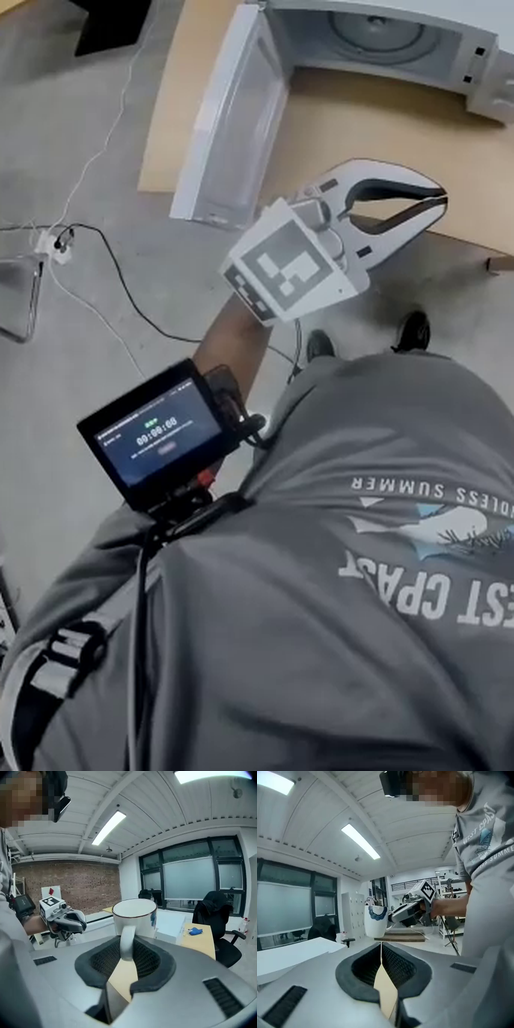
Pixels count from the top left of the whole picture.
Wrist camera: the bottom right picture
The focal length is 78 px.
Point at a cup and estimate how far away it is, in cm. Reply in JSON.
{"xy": [376, 921], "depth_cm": 21.3}
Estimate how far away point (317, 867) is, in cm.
196.2
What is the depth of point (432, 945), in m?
1.824
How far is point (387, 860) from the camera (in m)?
2.722
